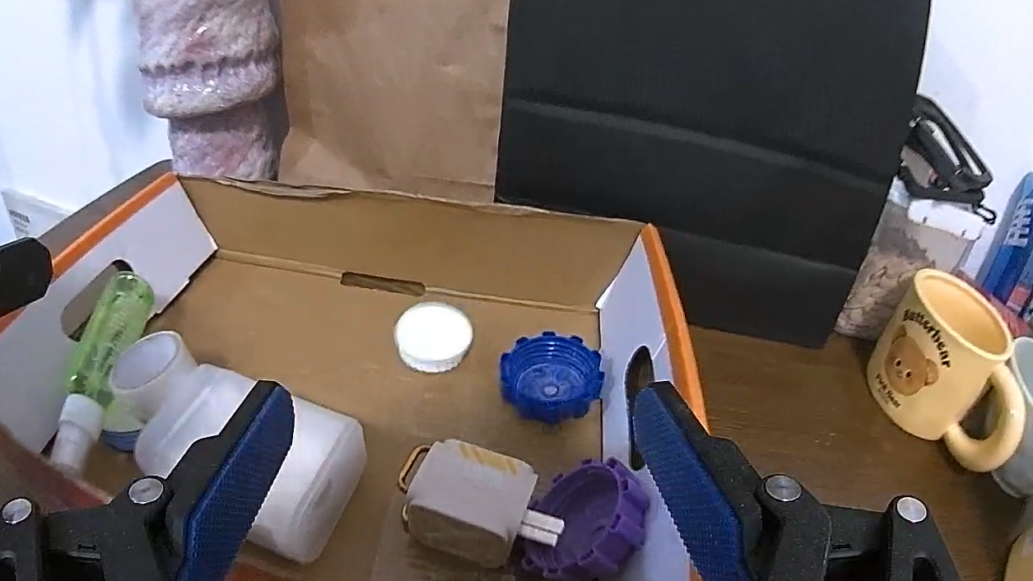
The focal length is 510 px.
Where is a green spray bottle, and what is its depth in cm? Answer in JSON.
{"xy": [107, 337], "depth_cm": 21.0}
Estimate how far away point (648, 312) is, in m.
0.234
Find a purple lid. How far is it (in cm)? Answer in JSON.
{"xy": [593, 516], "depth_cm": 16.3}
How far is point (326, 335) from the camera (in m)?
0.288
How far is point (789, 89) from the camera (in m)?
0.226
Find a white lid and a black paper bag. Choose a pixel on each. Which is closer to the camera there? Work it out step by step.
White lid: at (432, 335), depth ≈ 27.0 cm
Black paper bag: at (710, 34), depth ≈ 23.1 cm
Compare the depths: 23.1 < 27.0
Closer to the camera: black paper bag
